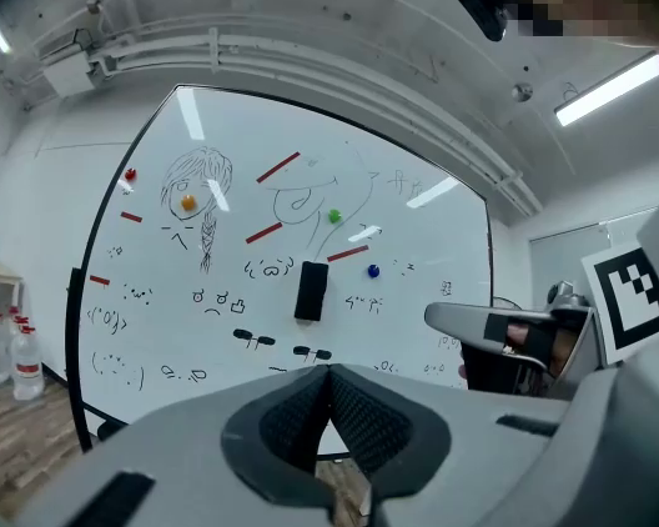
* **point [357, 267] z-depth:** 41.8 centimetres
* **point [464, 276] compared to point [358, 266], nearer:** Point [358, 266]
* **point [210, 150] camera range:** 35.5 centimetres
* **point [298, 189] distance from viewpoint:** 40.6 centimetres
